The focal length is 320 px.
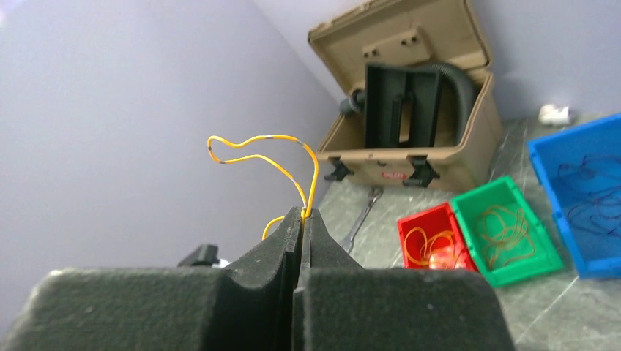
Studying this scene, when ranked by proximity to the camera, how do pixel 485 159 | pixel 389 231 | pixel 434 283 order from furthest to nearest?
pixel 389 231
pixel 485 159
pixel 434 283

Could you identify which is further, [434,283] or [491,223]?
[491,223]

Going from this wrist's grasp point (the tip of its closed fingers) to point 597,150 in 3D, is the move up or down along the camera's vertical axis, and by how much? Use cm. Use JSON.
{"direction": "up", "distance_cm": 6.2}

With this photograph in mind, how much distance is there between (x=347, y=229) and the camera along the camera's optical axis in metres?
0.92

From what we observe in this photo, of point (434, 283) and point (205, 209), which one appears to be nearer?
point (434, 283)

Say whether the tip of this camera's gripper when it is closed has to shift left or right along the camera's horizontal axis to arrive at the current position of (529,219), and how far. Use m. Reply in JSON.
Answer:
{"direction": "right", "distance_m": 0.374}

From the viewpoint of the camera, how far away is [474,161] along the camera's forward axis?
66.9 cm

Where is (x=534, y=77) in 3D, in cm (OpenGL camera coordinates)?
(47.9, 21.3, -68.9)

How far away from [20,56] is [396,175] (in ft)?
2.79

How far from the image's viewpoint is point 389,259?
76.5cm

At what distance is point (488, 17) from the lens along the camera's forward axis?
2.084ft

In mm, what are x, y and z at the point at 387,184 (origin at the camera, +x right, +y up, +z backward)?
(202, -30, -908)

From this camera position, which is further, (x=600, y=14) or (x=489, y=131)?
(x=489, y=131)

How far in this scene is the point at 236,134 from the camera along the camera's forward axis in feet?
3.00

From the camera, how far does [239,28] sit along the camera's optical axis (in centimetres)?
91.0

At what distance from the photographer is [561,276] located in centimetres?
53.0

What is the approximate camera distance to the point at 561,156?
1.958 feet

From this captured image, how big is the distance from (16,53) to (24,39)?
0.102ft

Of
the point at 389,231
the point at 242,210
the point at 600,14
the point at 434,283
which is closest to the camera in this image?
the point at 434,283

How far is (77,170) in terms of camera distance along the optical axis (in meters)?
0.69

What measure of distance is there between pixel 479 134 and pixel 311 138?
0.55 meters

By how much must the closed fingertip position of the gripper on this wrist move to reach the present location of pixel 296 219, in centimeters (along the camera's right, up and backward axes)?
(-0.2, 0.1, 2.6)

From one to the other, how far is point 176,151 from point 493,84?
2.516ft

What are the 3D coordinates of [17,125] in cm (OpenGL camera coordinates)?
(-59.1, 9.7, -62.3)

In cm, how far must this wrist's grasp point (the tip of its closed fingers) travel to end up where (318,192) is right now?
96.1

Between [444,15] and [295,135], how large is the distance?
0.55 metres

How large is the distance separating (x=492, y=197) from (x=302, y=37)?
69.1 centimetres
